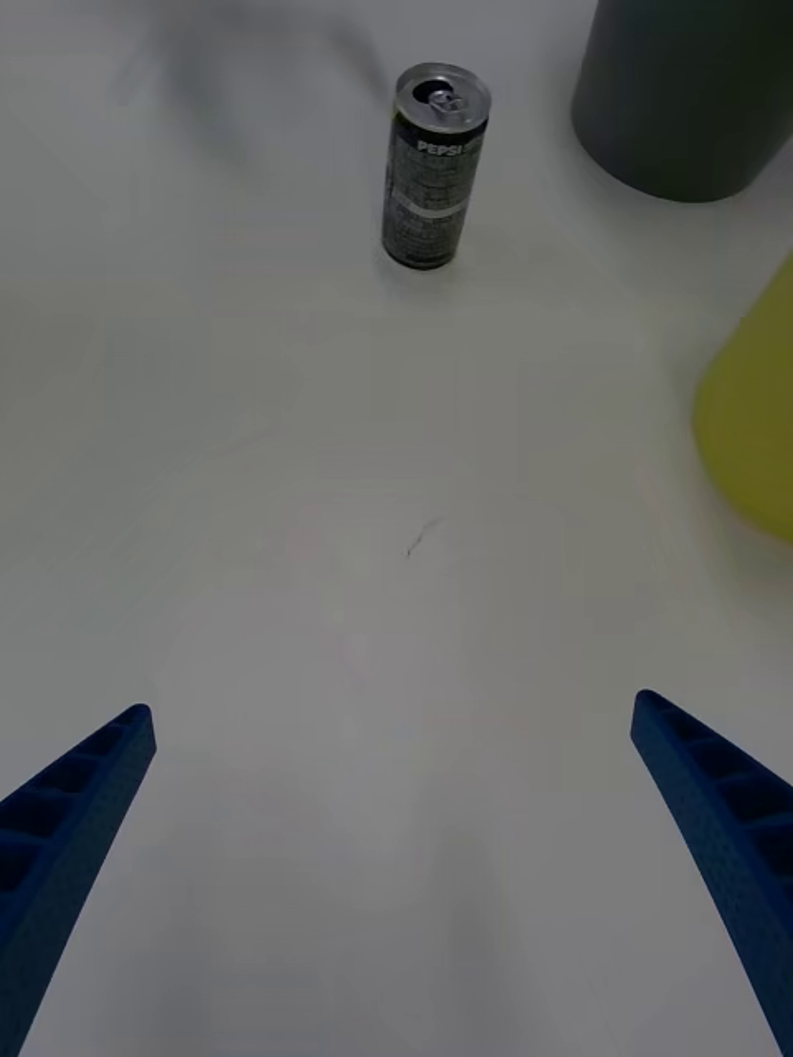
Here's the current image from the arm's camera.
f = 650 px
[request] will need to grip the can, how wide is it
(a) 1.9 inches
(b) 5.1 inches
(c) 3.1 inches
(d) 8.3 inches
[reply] a
